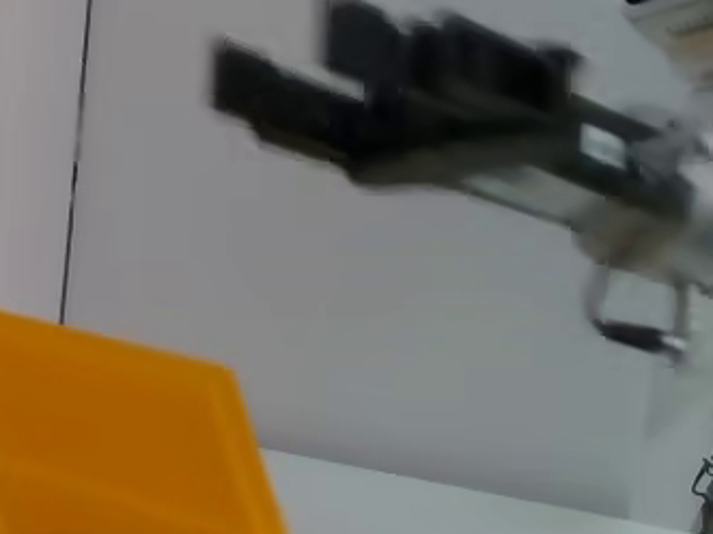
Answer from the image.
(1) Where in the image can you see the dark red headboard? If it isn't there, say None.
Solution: None
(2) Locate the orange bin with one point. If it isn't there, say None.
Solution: column 121, row 487
